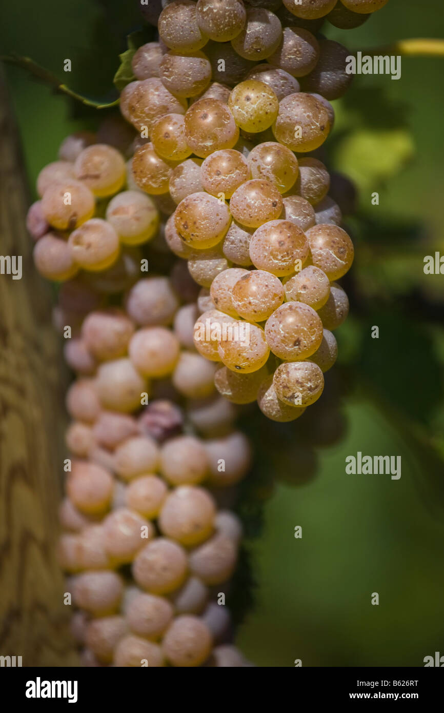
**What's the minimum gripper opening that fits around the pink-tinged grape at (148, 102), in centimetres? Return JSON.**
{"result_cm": 1.4}

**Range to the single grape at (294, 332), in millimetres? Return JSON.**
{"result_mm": 226}

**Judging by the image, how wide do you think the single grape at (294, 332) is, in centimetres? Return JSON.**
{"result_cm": 1.5}

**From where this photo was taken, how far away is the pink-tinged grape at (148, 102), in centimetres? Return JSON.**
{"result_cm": 25.6}

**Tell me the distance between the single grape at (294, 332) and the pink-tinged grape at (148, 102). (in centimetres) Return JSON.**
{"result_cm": 8.0}

